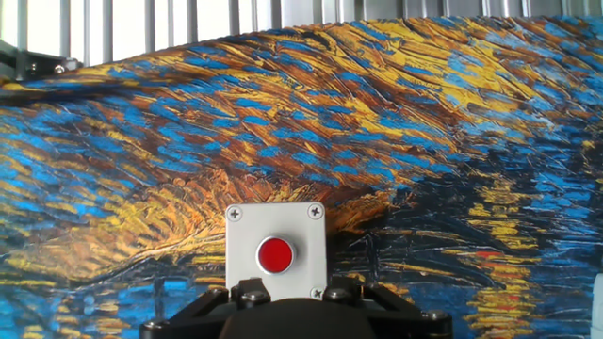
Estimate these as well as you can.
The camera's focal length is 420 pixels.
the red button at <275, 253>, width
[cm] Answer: About 2.4 centimetres
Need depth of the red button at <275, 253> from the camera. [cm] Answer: About 29.7 centimetres
